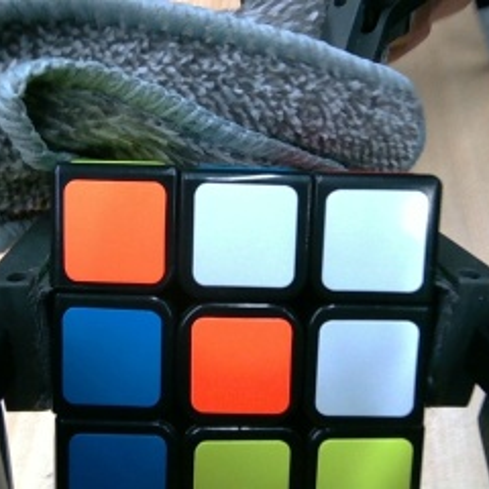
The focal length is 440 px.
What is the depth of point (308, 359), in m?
0.076
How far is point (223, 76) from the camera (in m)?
0.096
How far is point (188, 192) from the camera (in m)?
0.073
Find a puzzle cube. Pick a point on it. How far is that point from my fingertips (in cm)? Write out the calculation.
Where the fingertips would meet: at (233, 252), depth ≈ 11.2 cm
Puzzle cube: at (241, 337), depth ≈ 7.6 cm
Ahead = object depth - fingertip depth = 7.6 - 11.2 = -3.6 cm
Right of the fingertips ≈ -0.2 cm
Down from the fingertips ≈ 1.4 cm
Straight-line distance = sqrt(ahead^2 + right^2 + down^2) = sqrt((-3.6)^2 + (-0.2)^2 + 1.4^2) = 3.9 cm
